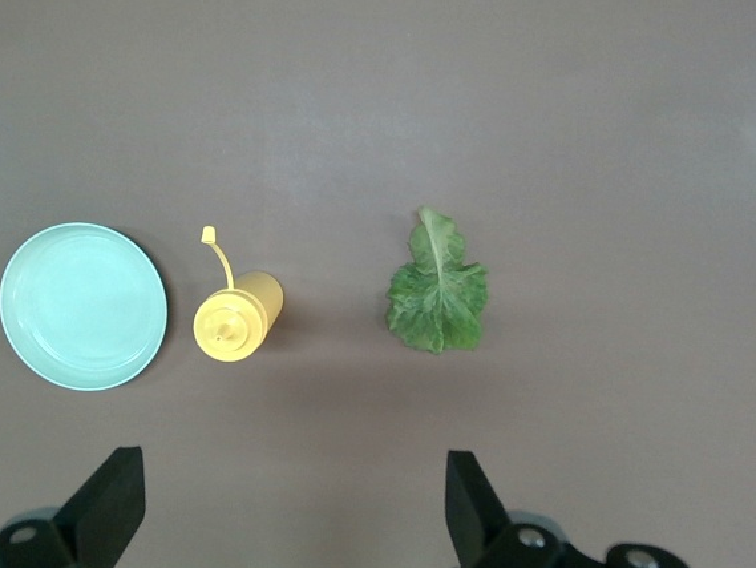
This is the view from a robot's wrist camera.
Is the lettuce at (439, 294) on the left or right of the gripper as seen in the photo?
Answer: right
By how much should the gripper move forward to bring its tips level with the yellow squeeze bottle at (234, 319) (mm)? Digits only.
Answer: 275
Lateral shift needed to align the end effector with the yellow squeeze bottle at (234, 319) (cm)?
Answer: left by 7.1
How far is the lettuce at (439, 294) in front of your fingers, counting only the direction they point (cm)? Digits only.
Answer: 42.7
